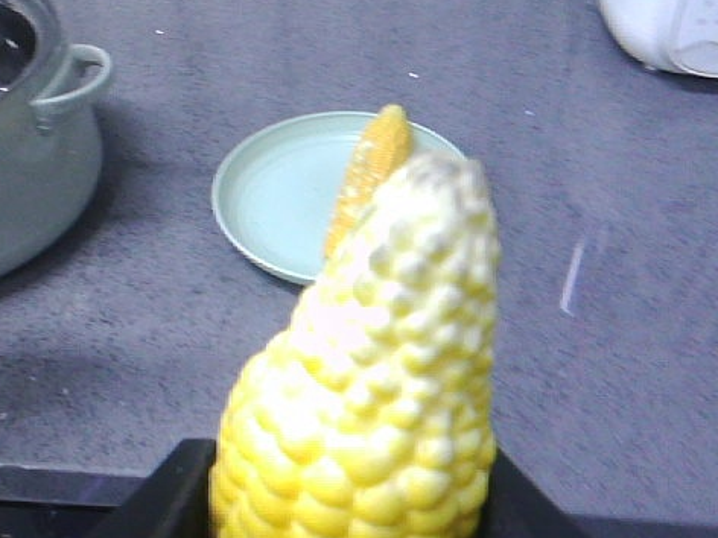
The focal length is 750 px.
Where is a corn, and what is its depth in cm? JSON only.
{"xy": [359, 446], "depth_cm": 9.1}
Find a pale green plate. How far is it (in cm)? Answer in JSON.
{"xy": [277, 183], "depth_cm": 59.9}
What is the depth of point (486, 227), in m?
0.094
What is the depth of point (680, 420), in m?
0.455
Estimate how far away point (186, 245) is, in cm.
56.1
